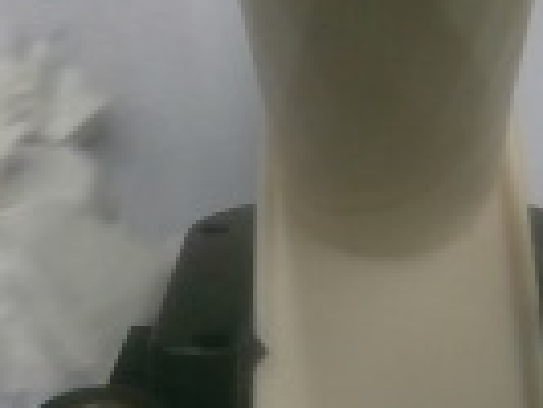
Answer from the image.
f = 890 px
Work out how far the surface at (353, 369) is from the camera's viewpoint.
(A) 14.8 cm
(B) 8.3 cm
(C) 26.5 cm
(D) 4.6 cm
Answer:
B
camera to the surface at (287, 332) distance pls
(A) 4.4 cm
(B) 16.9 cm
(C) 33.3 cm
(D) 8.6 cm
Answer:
D
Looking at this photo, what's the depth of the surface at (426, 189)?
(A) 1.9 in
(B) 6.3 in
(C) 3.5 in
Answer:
C
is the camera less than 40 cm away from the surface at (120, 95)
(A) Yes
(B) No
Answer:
A
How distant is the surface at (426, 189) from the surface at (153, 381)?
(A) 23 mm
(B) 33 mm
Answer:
B
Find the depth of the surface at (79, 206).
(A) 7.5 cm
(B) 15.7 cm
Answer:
B
